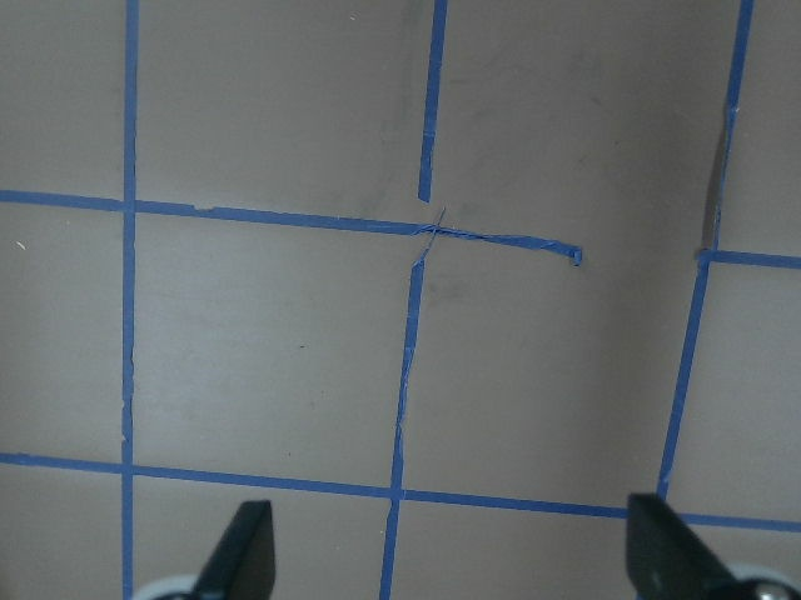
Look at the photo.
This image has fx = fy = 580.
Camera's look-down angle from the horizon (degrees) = 80
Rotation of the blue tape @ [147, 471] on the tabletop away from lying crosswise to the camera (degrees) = 5
